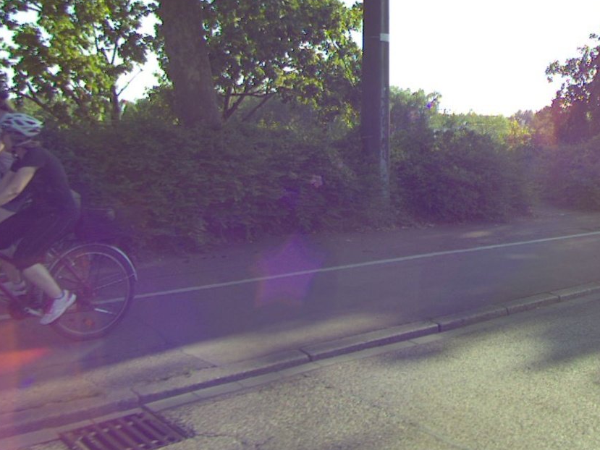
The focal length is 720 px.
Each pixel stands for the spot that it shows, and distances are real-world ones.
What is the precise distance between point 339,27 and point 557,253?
1047cm

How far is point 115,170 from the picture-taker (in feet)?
28.6

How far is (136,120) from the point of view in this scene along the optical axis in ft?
29.4

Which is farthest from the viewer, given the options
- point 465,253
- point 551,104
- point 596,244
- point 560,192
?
point 551,104

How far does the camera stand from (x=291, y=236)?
9491 mm

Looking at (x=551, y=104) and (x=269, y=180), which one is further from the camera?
(x=551, y=104)

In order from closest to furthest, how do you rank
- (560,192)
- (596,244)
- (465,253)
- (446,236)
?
(465,253) < (596,244) < (446,236) < (560,192)

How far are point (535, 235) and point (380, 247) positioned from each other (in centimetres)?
260

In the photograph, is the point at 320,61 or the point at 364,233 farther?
the point at 320,61

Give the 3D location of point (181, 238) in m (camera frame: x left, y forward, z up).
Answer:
(1.39, 8.78, -0.14)

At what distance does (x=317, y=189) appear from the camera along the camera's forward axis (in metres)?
9.82

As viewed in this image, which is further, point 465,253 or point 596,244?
point 596,244

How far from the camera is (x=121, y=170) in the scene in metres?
8.68

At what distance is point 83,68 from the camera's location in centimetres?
1221

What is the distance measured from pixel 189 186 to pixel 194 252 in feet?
2.79

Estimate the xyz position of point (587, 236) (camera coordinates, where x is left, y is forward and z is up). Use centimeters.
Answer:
(-415, 1014, -17)

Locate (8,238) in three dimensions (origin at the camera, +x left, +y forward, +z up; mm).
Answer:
(1987, 5179, -75)

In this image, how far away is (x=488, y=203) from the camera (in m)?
12.2

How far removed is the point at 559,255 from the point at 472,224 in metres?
2.66

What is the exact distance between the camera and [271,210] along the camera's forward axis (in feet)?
30.9

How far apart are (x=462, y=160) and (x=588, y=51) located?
1689 cm

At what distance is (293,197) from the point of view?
9.66 meters

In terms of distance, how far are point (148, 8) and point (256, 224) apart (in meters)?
3.62
